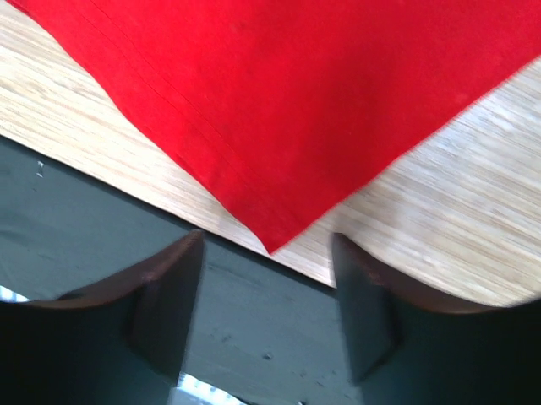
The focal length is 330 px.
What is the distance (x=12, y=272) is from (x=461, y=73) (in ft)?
0.850

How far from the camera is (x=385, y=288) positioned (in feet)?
0.279

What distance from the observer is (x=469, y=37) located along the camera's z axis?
0.349 feet

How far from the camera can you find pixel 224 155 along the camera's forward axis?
0.144 metres

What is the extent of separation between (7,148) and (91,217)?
0.053 meters

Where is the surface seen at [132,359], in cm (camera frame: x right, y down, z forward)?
(-3.3, 3.7, 7.7)

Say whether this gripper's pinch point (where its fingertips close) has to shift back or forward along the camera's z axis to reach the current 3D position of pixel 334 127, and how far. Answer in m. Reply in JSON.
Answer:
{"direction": "back", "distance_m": 0.021}

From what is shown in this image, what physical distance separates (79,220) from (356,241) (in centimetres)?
14.5

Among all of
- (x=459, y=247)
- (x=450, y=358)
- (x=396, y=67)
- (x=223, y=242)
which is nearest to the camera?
(x=450, y=358)

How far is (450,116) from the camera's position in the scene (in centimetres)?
11.9

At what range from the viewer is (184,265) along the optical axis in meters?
0.120

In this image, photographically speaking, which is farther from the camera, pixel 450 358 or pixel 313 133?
pixel 313 133

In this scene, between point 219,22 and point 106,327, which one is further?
point 219,22

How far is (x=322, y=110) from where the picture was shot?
0.416 feet

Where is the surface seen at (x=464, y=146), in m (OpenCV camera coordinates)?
(0.072, -0.021, 0.123)

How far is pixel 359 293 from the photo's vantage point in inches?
4.18

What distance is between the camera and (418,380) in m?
0.068

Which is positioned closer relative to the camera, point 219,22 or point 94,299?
point 94,299

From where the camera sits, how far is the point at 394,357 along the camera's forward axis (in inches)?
2.99

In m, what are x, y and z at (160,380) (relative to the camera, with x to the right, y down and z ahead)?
(-0.033, 0.053, 0.096)

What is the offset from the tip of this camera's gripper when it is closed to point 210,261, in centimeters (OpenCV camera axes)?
(-2.9, 1.3, 2.2)

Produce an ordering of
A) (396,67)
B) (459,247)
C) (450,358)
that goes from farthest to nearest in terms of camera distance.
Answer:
(459,247)
(396,67)
(450,358)

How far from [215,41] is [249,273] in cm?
10.8

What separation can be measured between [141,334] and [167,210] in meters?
0.089

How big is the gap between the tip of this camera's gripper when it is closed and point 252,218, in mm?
13

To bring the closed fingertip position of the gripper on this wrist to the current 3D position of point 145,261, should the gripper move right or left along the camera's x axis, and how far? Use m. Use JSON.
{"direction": "left", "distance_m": 0.037}

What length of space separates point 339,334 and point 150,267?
0.116 metres
